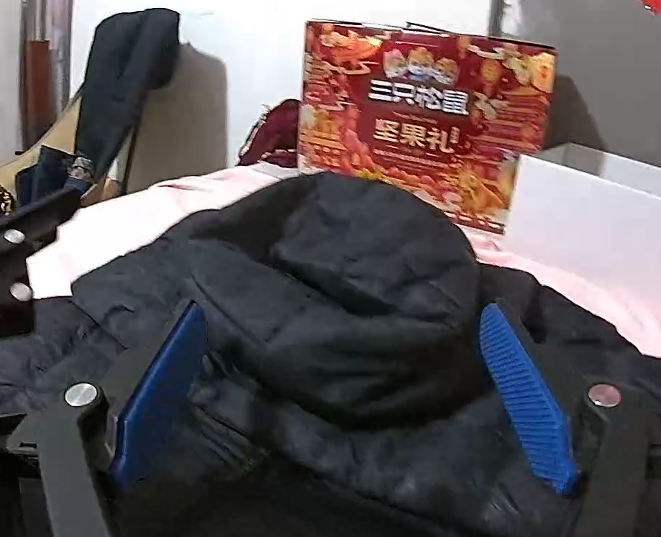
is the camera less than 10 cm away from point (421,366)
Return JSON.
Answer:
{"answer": false}
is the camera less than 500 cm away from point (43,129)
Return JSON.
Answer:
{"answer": true}
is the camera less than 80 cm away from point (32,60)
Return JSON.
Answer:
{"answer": false}
